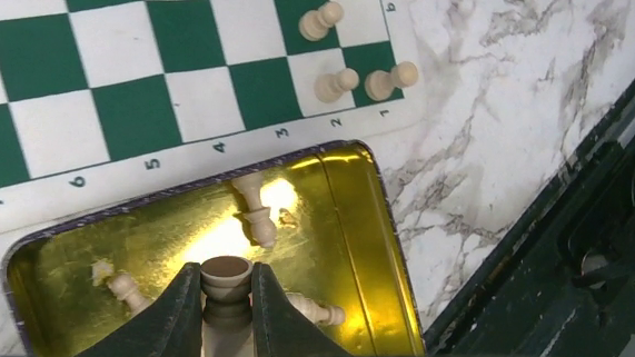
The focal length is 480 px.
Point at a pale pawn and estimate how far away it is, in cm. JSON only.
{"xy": [334, 83], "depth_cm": 26.6}
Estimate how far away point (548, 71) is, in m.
0.357
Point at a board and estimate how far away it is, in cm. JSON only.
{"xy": [22, 79], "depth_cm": 22.2}
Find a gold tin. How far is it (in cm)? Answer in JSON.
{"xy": [336, 261], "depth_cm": 28.0}
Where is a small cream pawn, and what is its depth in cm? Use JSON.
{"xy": [320, 18], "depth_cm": 25.8}
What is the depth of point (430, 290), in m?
0.313
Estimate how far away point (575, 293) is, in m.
0.362
